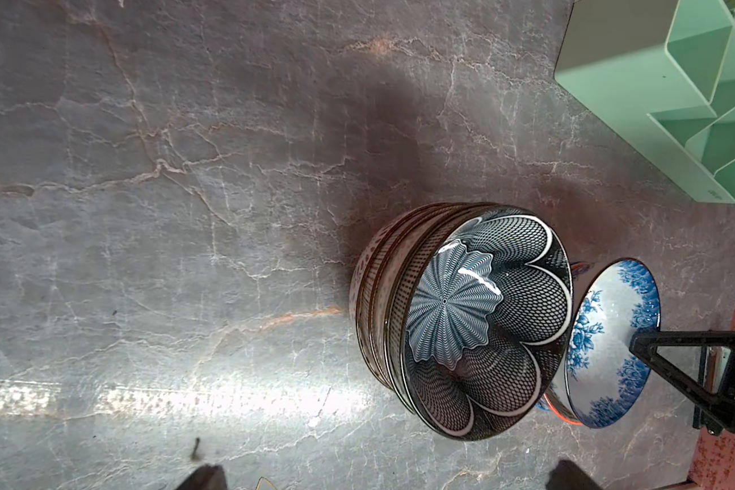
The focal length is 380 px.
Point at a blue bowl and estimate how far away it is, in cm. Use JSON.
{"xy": [605, 340], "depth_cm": 32.4}
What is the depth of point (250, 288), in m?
0.233
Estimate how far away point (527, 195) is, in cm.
34.3
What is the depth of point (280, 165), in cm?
23.1
